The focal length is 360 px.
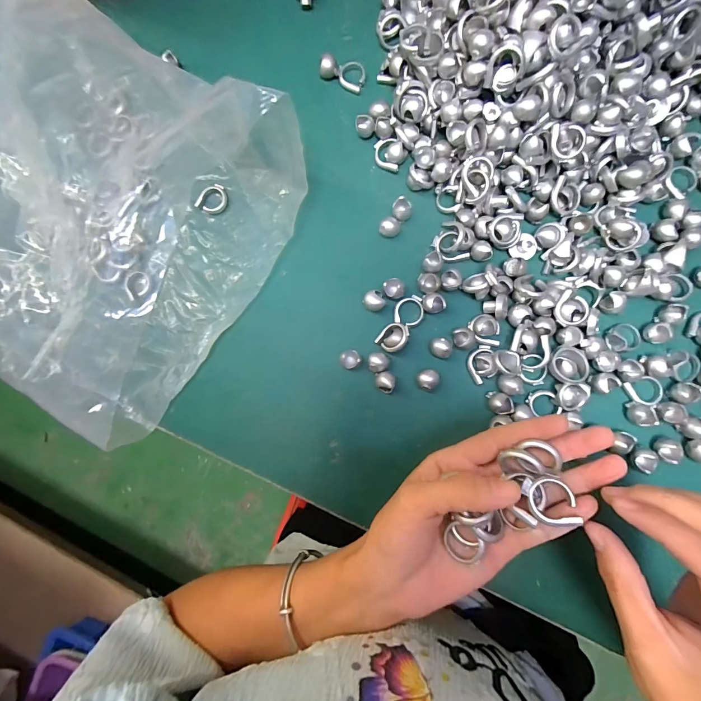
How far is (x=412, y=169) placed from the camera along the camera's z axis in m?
0.279

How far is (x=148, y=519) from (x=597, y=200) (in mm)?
1203

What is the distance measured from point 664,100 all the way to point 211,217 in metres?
0.363

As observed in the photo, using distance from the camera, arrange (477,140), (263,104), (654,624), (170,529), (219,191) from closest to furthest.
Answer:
(654,624) < (263,104) < (477,140) < (219,191) < (170,529)

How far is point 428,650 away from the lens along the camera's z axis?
20.1cm

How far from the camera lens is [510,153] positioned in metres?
0.277

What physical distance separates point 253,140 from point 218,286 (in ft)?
0.367

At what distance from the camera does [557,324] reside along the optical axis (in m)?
0.266

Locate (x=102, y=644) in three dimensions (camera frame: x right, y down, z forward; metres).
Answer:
(-0.169, 0.200, 0.244)

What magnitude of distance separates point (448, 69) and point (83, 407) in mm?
342

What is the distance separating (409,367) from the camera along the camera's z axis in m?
0.281

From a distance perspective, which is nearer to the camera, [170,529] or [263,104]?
[263,104]

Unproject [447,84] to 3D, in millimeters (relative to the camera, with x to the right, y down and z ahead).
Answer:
(73, -199, 268)

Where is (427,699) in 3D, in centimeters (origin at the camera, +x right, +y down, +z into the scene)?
(3.7, 16.8, 17.3)

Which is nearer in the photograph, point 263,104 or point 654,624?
point 654,624

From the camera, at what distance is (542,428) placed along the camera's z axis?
0.194 metres

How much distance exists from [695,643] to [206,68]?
496 millimetres

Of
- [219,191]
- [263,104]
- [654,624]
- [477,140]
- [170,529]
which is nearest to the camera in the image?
[654,624]

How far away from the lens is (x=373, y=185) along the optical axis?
29.7 centimetres

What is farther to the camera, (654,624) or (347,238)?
(347,238)

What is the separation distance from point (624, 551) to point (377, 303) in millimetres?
203

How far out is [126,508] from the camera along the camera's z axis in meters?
1.009

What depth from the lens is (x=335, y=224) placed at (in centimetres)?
29.7
